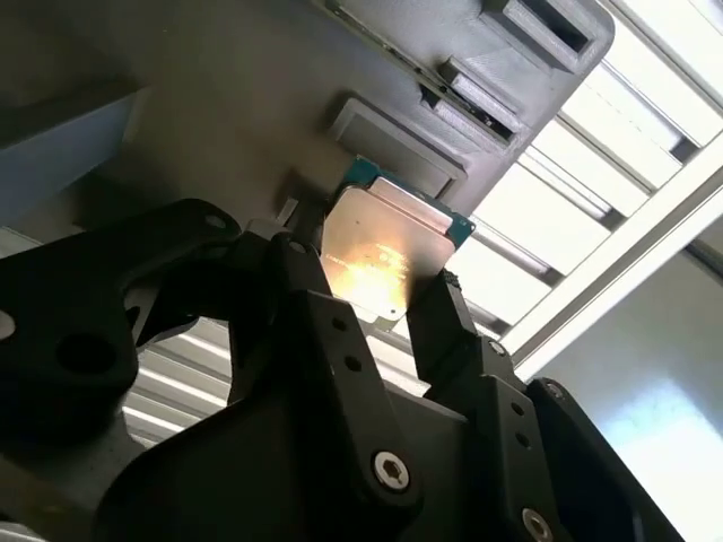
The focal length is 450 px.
Q: Need the farther of the point at x=546, y=226 and the point at x=229, y=148 from the camera. Answer in JSON.
A: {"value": "point at x=546, y=226"}
Q: distance from camera to the point at x=427, y=20 in cm? Round it. Answer in JSON.
A: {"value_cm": 16}
Q: What's the straight distance from the point at x=66, y=247 over to the point at x=41, y=276 in cm? Round it. Answer in JSON.
A: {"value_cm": 1}
Q: closer one? the point at x=686, y=180 / the point at x=41, y=276
Answer in JSON.
A: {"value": "point at x=41, y=276"}
Q: does the camera sit more than 5 cm from the point at x=458, y=353
Answer in JSON.
A: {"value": true}
Q: Let me know the depth of the point at x=66, y=247. (in cm) Round it. Answer in JSON.
A: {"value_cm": 8}
